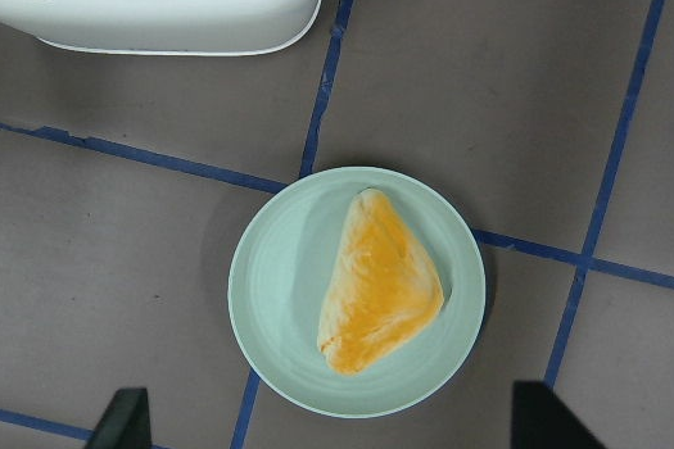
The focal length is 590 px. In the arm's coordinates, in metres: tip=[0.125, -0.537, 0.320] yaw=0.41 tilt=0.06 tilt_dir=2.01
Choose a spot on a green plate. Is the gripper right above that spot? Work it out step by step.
Green plate: at (286, 249)
Where the gripper would land: (300, 243)
Gap right in the picture ≈ -0.011 m
Gap up in the picture ≈ -0.004 m
Picture right, in the arm's axes = (cos(yaw), sin(yaw)) = (cos(0.41), sin(0.41)) = (0.917, 0.399)
Picture up, in the arm's axes = (-sin(yaw), cos(yaw)) = (-0.399, 0.917)
Move = gap right × picture right + gap up × picture up = -0.011 × (0.917, 0.399) + (-0.004) × (-0.399, 0.917) = (-0.008, -0.008) m
New position = tip + move = (0.125, -0.537) + (-0.008, -0.008) = (0.117, -0.545) m
Distance to move = √((-0.008)² + (-0.008)²) = 0.011 m
Lined up (within 0.02 m)? 0.011 < 0.02, so yes
